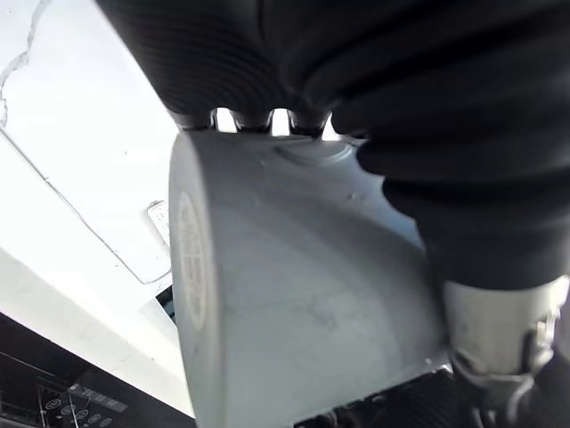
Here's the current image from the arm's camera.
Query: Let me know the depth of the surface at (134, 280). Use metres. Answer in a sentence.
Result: The distance from the camera to the surface at (134, 280) is 0.789 metres.
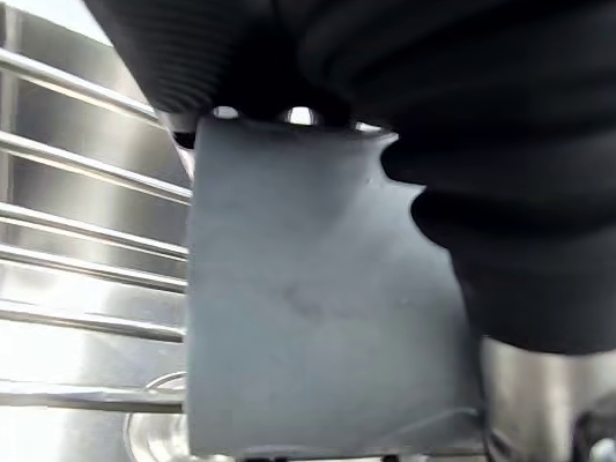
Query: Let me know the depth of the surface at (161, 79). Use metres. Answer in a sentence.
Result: The distance from the camera to the surface at (161, 79) is 0.078 metres.
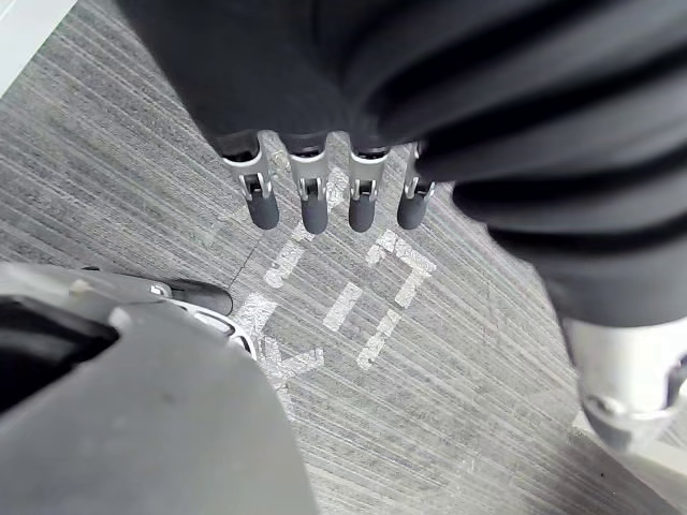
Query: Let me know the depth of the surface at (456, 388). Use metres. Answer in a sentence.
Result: The distance from the camera to the surface at (456, 388) is 0.804 metres.
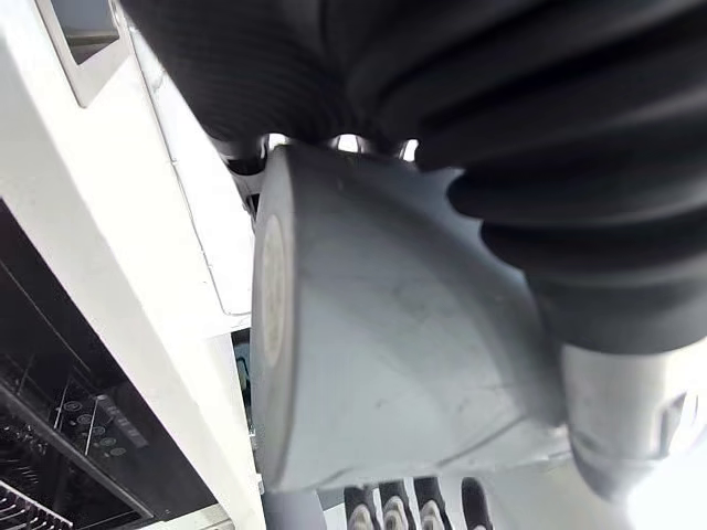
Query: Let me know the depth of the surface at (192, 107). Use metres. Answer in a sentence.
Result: The distance from the camera to the surface at (192, 107) is 0.080 metres.
